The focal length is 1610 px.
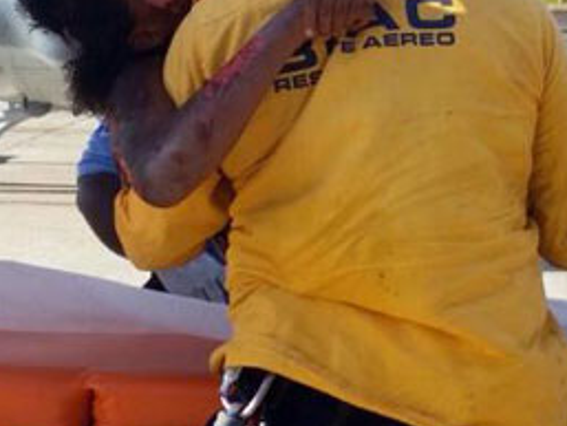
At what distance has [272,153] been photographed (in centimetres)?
215

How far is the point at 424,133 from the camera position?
6.77ft

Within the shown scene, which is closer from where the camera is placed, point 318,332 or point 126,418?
point 318,332

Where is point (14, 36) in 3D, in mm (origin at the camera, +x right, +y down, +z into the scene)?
(-1203, -789, 7190)

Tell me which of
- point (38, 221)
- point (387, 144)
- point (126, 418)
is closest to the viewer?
point (387, 144)

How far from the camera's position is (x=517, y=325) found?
7.14ft

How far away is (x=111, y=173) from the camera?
3055 millimetres

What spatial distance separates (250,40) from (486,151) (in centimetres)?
34

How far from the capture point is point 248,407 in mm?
2180

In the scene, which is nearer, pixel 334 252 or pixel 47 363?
pixel 334 252

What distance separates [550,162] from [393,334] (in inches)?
13.4

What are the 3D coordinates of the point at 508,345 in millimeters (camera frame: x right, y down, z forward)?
(301, 177, 2155)

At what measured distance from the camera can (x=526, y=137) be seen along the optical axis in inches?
85.1

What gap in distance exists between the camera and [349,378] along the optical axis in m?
2.15

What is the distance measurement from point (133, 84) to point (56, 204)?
6.79 meters

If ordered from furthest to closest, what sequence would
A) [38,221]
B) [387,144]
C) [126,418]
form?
[38,221] > [126,418] > [387,144]

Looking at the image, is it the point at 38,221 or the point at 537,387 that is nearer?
the point at 537,387

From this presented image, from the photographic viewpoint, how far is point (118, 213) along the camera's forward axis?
238cm

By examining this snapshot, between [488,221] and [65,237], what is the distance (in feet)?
20.0

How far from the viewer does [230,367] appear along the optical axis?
220 centimetres

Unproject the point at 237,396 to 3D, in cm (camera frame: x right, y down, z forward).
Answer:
(-6, 25, 220)

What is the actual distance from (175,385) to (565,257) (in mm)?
697

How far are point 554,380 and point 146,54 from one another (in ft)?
2.45
